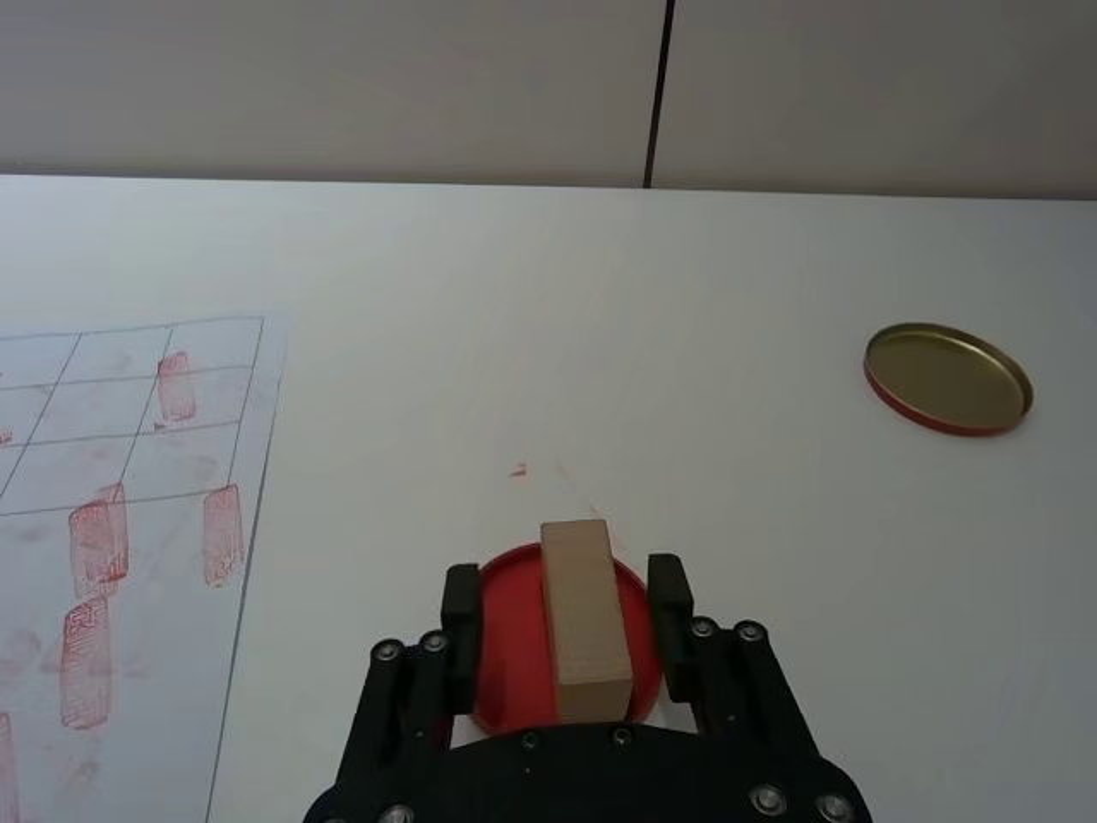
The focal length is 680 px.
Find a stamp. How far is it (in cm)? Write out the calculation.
Position in the image: (581, 616)
Opposite edges: (549, 625), (622, 617)
Apparent size = √((622 - 549)² + (625 - 617)²) = 73 px
Physical size ≈ 1.7 cm
Distance = focal length × physical size / apparent size = 680 × 1.7 / 73 = 15.8 cm
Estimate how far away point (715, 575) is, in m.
0.226
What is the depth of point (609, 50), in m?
0.328
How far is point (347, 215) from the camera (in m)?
0.344
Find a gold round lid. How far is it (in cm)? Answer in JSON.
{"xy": [945, 376], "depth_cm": 28.0}
